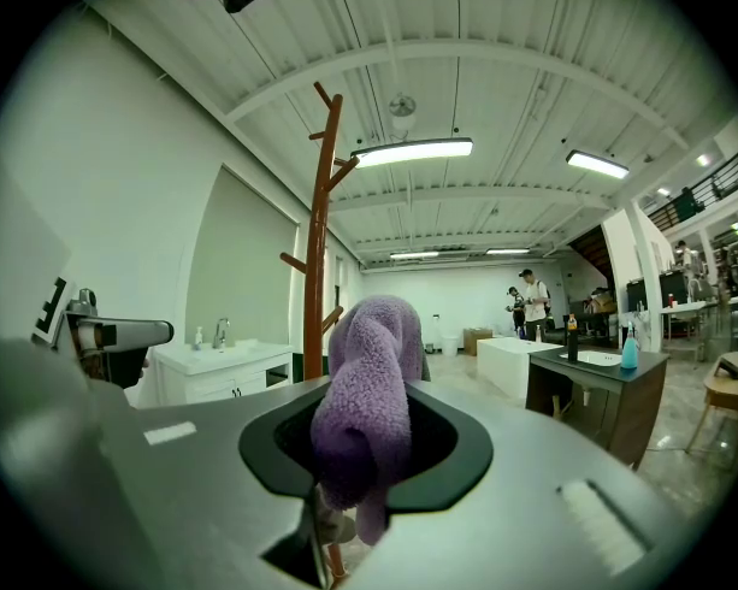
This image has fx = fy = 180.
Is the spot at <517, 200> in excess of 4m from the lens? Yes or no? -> no
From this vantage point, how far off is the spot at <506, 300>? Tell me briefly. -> It's roughly 4.05m from the lens.
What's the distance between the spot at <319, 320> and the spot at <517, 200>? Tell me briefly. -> Close to 3.61m.
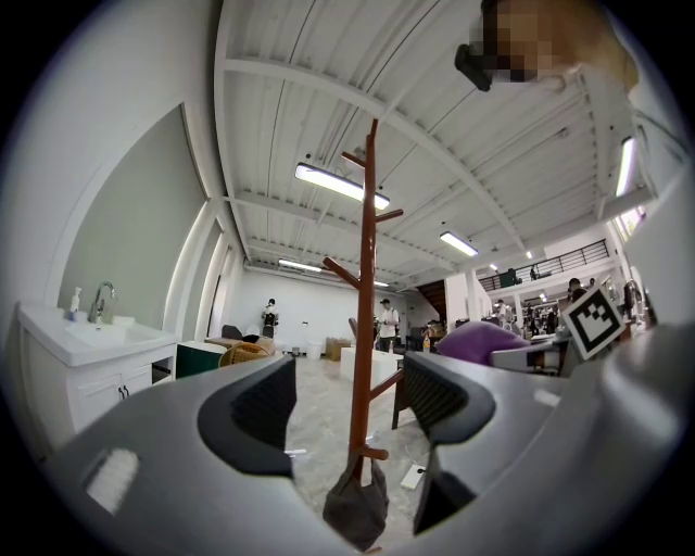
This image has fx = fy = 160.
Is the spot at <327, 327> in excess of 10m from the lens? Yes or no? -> no
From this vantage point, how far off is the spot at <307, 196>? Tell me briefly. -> It's roughly 2.29m from the lens.
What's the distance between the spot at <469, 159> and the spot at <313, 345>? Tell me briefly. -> Close to 5.10m.
